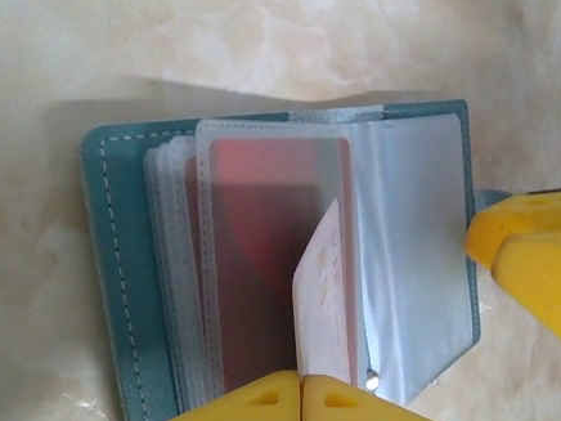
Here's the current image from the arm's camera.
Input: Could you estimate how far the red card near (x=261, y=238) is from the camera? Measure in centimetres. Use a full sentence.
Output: The camera is separated from the red card near (x=261, y=238) by 11.9 cm.
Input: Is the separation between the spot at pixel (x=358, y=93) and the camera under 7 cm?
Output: No
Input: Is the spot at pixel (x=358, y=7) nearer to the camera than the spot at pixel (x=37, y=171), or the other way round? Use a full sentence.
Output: Looking at the spot at pixel (x=37, y=171) and the spot at pixel (x=358, y=7), the camera sits closer to the spot at pixel (x=37, y=171).
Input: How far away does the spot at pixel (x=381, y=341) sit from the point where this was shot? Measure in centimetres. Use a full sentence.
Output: From where the picture was taken, the spot at pixel (x=381, y=341) is about 16.4 cm away.
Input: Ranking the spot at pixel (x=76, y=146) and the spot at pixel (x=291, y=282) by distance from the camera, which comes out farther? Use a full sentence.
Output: Depth comparison of the spot at pixel (x=76, y=146) and the spot at pixel (x=291, y=282): the farther is the spot at pixel (x=291, y=282).
